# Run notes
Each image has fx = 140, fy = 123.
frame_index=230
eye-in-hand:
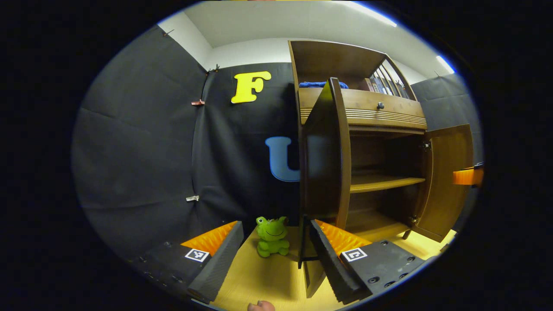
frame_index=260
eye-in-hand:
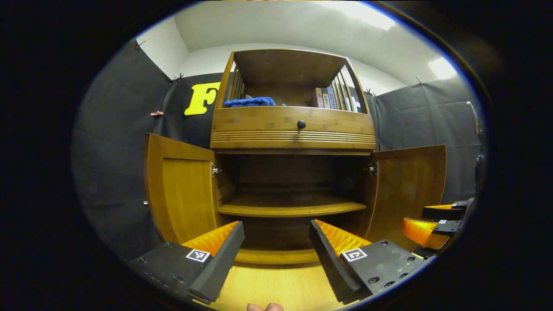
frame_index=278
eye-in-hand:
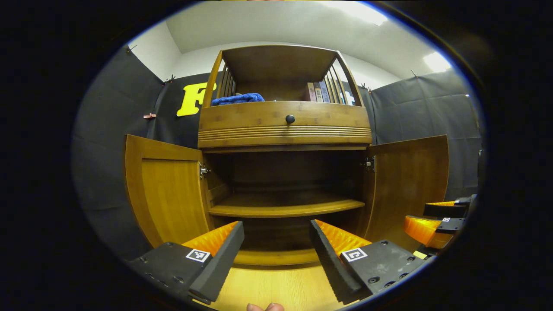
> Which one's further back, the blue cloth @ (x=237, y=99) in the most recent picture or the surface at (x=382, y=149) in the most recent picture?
the blue cloth @ (x=237, y=99) in the most recent picture
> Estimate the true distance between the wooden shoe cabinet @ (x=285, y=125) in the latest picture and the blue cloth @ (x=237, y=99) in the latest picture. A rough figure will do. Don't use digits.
twenty-two centimetres
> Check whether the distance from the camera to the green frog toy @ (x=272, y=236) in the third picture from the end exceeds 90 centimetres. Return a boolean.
false
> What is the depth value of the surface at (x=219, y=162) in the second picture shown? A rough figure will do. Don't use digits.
forty-five centimetres
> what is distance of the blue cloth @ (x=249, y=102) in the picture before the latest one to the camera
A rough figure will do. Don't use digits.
forty-seven centimetres
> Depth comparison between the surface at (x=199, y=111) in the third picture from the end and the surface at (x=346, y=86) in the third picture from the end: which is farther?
the surface at (x=199, y=111) in the third picture from the end
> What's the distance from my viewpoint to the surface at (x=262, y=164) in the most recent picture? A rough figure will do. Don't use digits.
seventy-four centimetres
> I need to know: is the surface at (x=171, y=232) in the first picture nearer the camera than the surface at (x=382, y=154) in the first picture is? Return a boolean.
true
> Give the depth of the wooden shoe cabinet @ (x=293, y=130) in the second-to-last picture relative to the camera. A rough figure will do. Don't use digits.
forty-one centimetres
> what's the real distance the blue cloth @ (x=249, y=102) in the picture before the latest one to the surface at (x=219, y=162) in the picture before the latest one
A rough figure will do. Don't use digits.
twenty-seven centimetres
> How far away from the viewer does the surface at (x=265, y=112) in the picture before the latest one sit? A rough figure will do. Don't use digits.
forty-two centimetres
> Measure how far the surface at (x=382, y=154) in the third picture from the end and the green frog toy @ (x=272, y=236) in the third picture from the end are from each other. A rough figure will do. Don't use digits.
eighty centimetres
